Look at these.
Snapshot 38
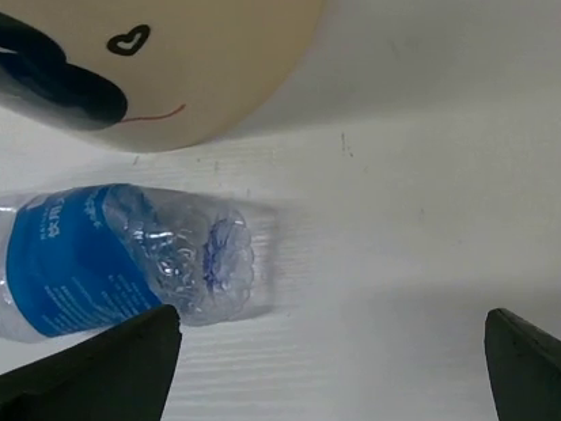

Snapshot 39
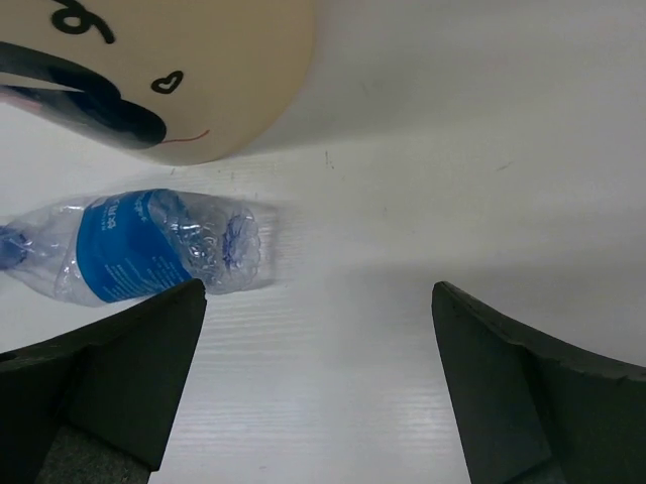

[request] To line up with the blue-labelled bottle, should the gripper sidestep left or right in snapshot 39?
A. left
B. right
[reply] A
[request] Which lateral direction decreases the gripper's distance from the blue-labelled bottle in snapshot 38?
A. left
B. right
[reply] A
